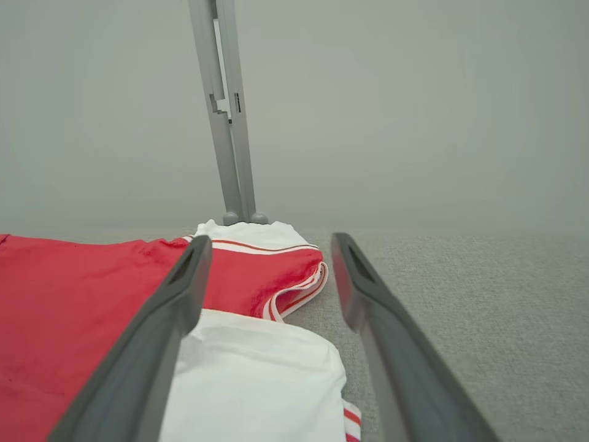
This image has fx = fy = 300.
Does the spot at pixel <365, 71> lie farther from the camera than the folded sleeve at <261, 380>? yes
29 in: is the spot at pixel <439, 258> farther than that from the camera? no
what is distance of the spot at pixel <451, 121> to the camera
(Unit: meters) 0.561 m
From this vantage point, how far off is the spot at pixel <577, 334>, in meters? 0.238 m
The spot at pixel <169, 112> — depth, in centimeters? 60.2 cm
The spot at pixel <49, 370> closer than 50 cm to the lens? yes
